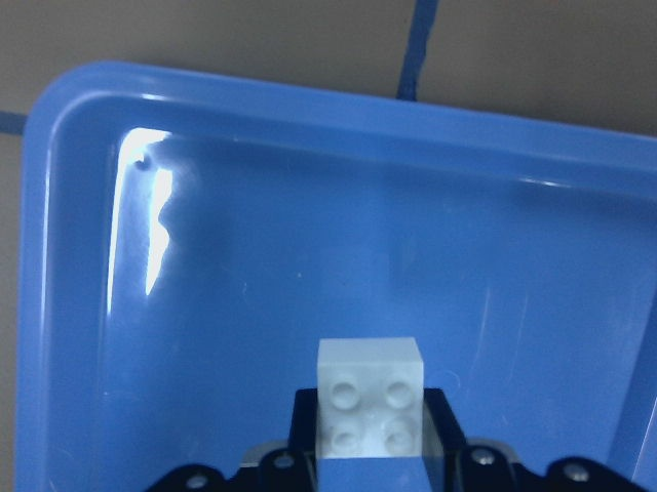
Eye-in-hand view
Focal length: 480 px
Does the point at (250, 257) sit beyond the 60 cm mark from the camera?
No.
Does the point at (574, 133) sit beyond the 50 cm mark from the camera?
No.
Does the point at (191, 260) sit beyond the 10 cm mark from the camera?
Yes.
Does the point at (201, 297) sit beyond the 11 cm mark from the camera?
Yes.
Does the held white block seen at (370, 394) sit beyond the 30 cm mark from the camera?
No.
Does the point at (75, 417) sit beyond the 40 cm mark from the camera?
No.
